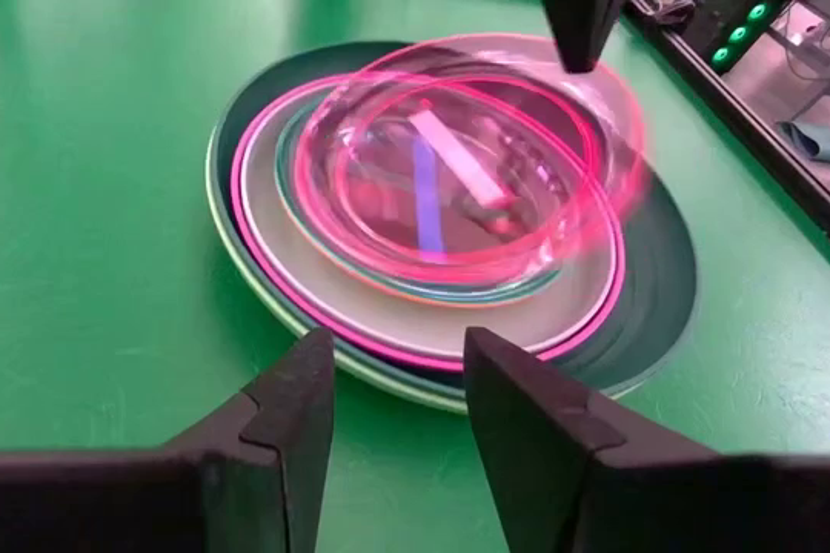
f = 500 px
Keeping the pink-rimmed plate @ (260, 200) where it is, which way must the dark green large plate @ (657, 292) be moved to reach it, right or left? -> left
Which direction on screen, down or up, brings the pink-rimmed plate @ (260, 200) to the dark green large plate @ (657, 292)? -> down
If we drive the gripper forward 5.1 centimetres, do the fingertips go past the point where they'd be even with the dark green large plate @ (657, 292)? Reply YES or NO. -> NO
